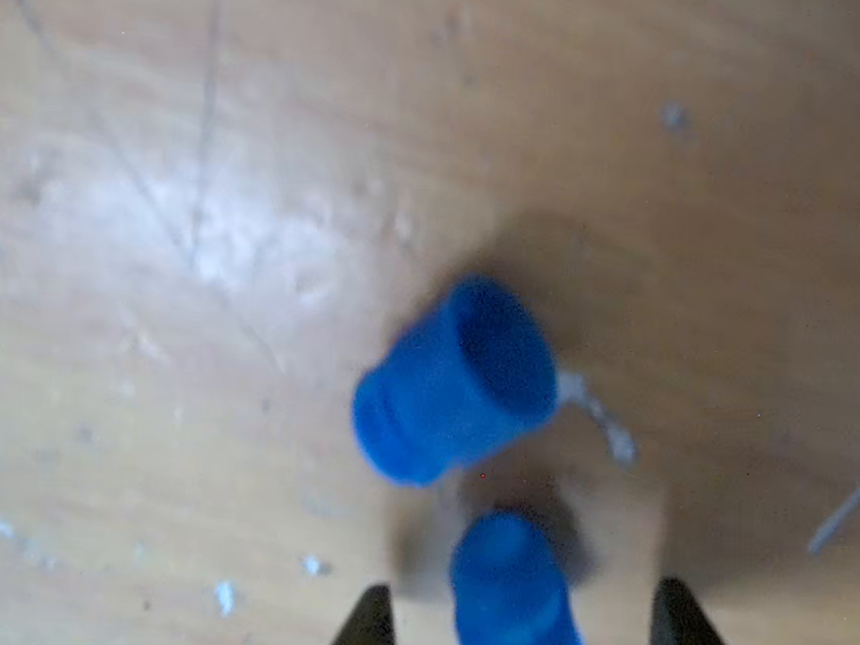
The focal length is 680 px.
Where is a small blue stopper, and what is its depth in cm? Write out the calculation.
Position in the image: (517, 632)
Endpoints: (455, 626), (571, 603)
Span in the image = sqrt((571 - 455)^2 + (626 - 603)^2) = 118 px
True span: about 1.4 cm
Distance = focal length * true span / span in the image = 680 * 1.4 / 118 = 8.1 cm
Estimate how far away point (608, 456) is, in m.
0.085
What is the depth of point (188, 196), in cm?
7.2
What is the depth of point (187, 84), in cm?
6.7
